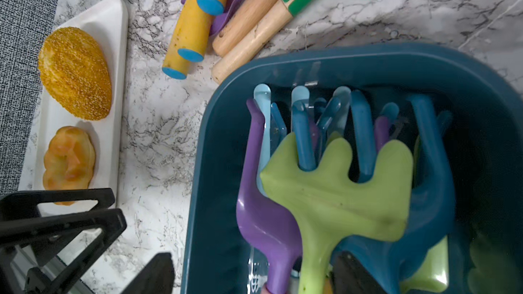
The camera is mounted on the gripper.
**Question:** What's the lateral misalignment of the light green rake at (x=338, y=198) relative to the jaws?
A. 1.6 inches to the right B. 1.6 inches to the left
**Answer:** A. 1.6 inches to the right

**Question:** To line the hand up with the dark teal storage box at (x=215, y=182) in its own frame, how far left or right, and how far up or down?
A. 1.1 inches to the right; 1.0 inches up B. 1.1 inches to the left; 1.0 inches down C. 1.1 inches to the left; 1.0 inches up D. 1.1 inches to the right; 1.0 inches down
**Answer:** B. 1.1 inches to the left; 1.0 inches down

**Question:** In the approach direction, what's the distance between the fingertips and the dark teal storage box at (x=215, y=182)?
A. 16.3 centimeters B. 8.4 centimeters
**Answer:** B. 8.4 centimeters

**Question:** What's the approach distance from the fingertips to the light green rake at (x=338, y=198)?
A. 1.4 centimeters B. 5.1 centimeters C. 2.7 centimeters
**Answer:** C. 2.7 centimeters

